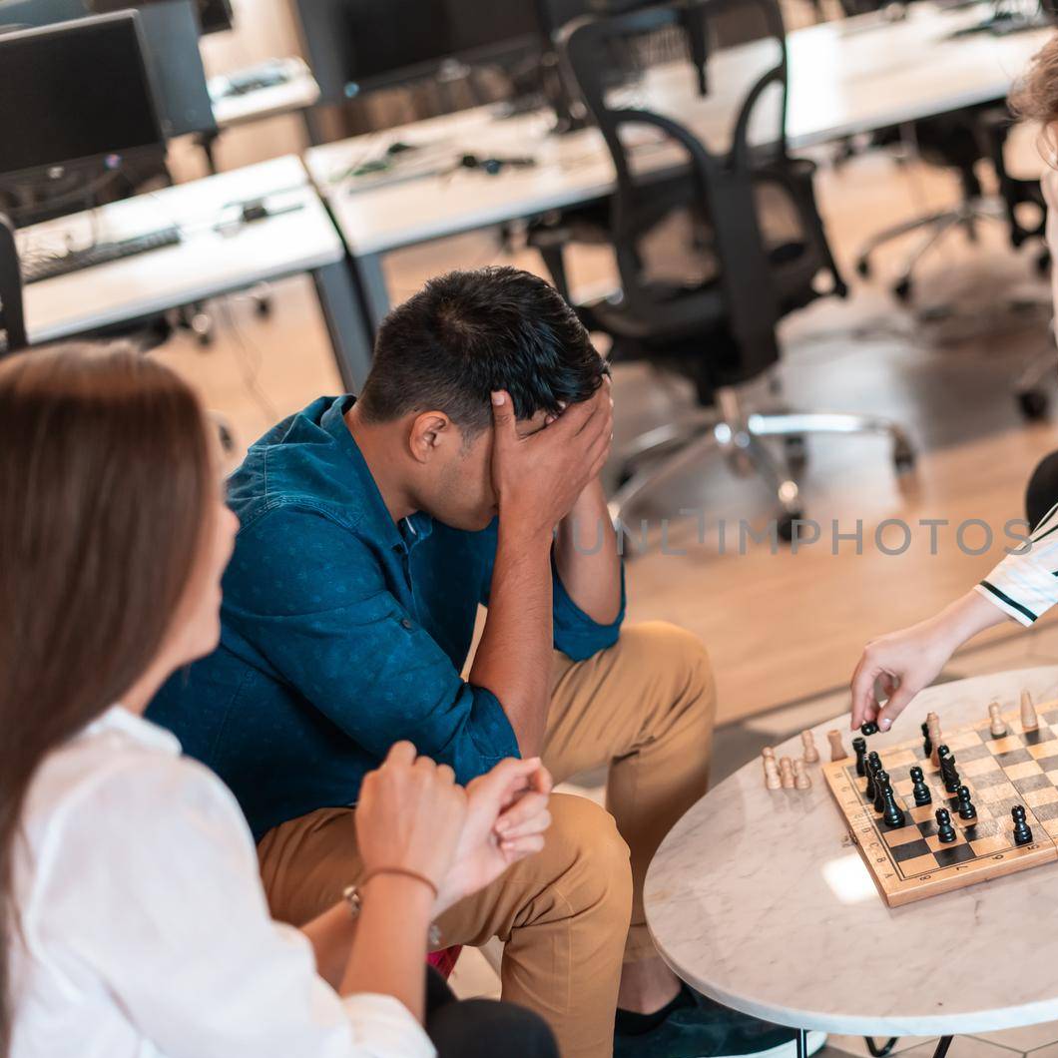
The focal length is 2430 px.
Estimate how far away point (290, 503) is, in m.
2.514
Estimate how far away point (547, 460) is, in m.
2.644
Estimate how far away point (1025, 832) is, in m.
2.463
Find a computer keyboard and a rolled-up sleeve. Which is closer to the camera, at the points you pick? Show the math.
Computer keyboard: at (95, 255), depth ≈ 448.6 cm
Rolled-up sleeve: at (355, 646), depth ≈ 250.2 cm
Depths: 250.2 < 448.6
Closer: rolled-up sleeve
